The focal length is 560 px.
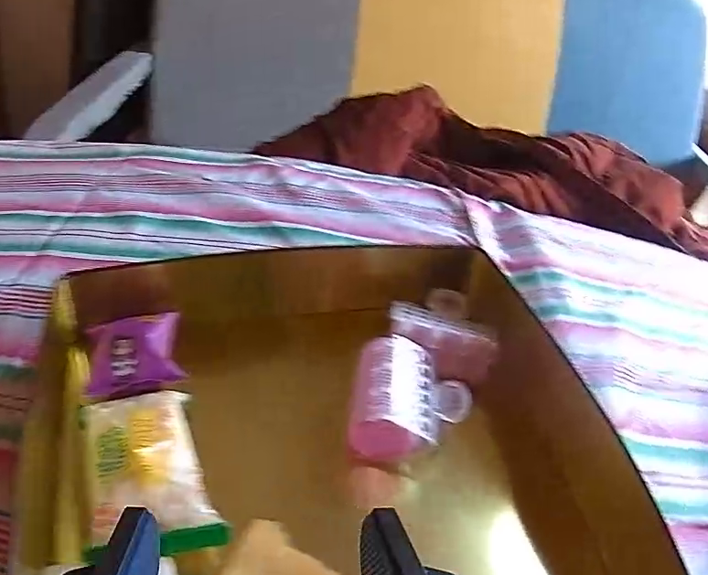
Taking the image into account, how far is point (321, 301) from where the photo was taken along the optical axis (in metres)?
0.366

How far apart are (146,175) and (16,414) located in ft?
0.971

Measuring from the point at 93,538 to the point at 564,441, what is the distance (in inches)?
9.77

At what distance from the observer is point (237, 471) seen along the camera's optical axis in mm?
268

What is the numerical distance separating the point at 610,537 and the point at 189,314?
0.277 meters

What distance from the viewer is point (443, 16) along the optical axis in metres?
0.947

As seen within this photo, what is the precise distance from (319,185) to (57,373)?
0.317 metres

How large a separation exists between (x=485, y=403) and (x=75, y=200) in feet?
1.270

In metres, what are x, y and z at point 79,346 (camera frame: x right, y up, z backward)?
(-0.165, -0.032, -0.309)

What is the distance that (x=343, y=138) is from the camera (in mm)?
651

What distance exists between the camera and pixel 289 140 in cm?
66.6

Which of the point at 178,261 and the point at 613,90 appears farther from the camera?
the point at 613,90

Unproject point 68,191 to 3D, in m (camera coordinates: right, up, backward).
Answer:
(-0.262, 0.098, -0.474)

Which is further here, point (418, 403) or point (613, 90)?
point (613, 90)

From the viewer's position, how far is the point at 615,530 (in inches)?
9.76

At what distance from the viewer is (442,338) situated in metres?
0.326

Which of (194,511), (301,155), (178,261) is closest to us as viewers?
(194,511)

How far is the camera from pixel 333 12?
0.943 meters

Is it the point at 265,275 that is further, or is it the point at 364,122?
the point at 364,122

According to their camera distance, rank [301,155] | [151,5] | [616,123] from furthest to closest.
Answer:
[616,123]
[151,5]
[301,155]

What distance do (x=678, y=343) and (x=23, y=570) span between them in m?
0.496

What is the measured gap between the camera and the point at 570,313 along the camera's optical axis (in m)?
0.428

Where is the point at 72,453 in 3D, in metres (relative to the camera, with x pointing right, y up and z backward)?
(-0.144, -0.084, -0.254)
